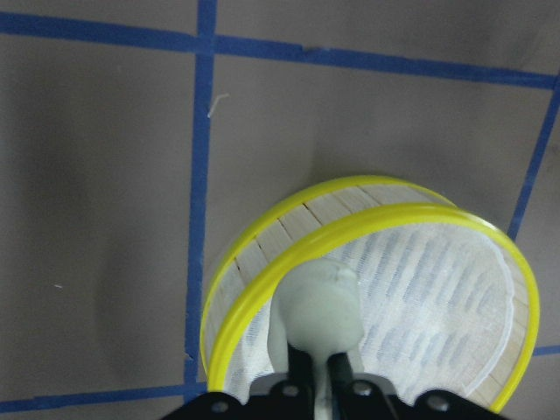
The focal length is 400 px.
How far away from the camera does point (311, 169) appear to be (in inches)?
10.25

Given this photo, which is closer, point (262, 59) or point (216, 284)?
point (262, 59)

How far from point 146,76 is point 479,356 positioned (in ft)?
0.981

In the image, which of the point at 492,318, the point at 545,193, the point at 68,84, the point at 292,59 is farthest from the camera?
the point at 545,193

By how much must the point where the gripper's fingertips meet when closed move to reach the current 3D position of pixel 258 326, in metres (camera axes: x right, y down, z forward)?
(-0.027, 0.012, 0.081)

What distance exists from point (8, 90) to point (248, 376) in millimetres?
205

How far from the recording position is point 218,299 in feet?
0.808

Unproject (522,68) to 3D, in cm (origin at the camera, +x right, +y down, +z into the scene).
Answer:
(16.0, -9.4, 27.0)

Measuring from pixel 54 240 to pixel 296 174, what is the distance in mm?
149

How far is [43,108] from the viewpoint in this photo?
0.211 meters

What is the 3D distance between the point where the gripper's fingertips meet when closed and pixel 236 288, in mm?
81

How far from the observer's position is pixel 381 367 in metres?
0.300

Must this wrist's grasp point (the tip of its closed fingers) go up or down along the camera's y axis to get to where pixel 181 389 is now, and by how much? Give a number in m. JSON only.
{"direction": "down", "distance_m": 0.074}

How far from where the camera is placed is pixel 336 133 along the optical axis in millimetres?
255

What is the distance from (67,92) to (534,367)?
1.479 feet

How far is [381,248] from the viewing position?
262mm

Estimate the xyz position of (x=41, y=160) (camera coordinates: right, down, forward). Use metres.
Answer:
(-0.132, -0.027, 0.220)

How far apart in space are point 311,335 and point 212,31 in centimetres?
16.6

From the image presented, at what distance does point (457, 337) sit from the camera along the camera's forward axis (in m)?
0.302

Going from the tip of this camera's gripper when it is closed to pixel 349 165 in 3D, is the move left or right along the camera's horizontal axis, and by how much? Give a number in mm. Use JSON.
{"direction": "right", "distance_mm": 31}

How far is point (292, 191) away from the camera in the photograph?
0.263m

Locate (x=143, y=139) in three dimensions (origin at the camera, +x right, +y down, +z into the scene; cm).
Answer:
(-7.9, -3.9, 22.9)

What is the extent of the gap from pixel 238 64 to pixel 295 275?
129 millimetres

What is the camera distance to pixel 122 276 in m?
0.255

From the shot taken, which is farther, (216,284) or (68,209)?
(216,284)

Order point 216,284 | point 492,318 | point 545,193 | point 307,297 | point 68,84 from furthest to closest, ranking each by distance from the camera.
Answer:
point 545,193, point 492,318, point 216,284, point 68,84, point 307,297

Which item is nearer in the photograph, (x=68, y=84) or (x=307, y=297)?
(x=307, y=297)
